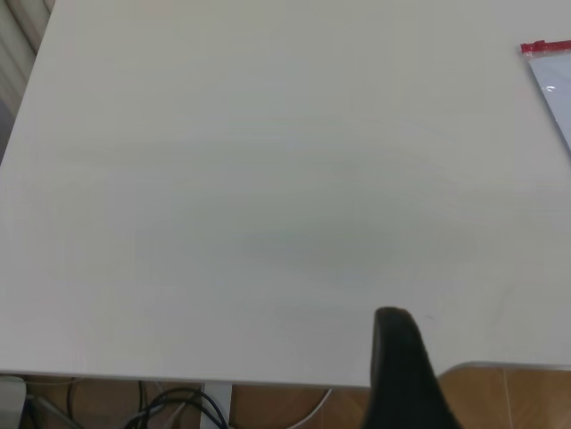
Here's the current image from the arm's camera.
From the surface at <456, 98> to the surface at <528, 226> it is 154 millimeters.
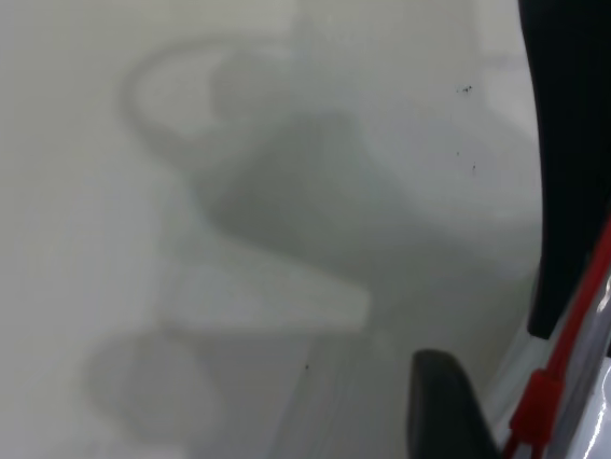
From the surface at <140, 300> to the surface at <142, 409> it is 37 millimeters.
